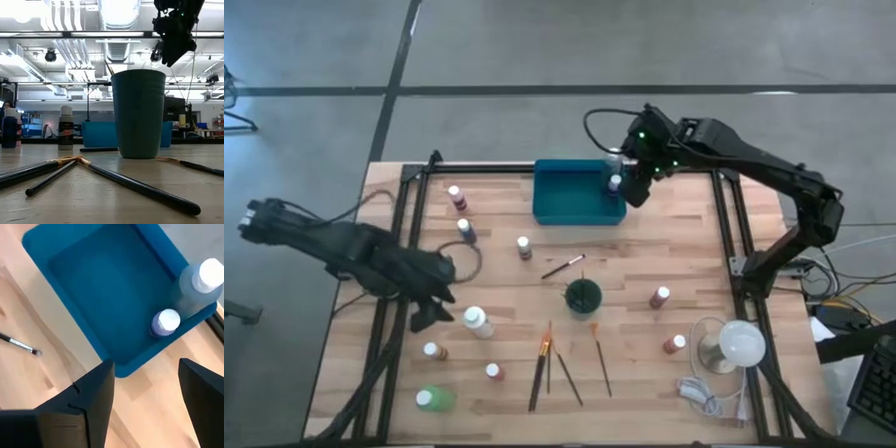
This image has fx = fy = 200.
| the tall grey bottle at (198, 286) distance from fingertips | 129 mm |
